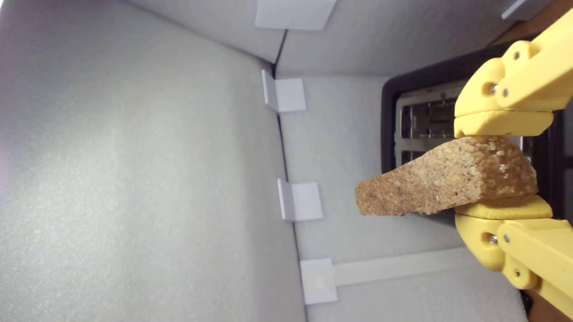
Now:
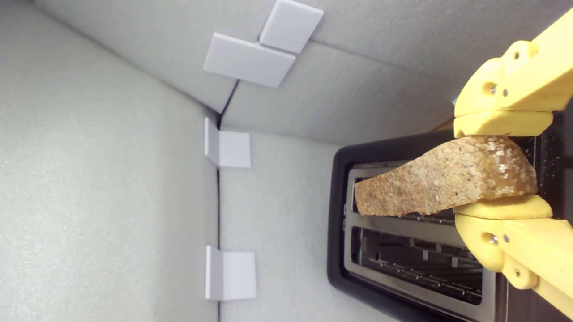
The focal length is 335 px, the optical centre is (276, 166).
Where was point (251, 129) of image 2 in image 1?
[303, 73]
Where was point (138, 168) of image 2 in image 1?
[217, 122]
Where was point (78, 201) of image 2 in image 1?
[181, 151]
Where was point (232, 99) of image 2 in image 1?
[283, 49]
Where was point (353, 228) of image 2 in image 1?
[403, 152]
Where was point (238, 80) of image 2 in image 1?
[286, 30]
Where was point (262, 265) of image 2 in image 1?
[326, 192]
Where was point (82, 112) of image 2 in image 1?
[169, 82]
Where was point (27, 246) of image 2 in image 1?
[155, 185]
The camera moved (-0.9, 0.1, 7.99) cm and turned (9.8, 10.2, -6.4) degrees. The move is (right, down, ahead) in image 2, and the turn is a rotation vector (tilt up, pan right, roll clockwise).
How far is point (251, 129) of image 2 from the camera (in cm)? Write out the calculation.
Same point in image 1: (303, 73)
Lens distortion: small
With the camera's turn undone = (303, 73) rotated by (-9.8, -10.2, 6.4) degrees = (250, 133)
Disparity in y = 133 - 129 = 4 px, too small to triangulate
Depth: about 64.8 cm
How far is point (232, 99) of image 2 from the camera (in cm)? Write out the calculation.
Same point in image 1: (283, 49)
Lens distortion: small
With the camera's turn undone = (283, 49) rotated by (-9.8, -10.2, 6.4) degrees = (233, 108)
Disparity in y = 108 - 99 = 9 px, too small to triangulate
Depth: about 56.0 cm
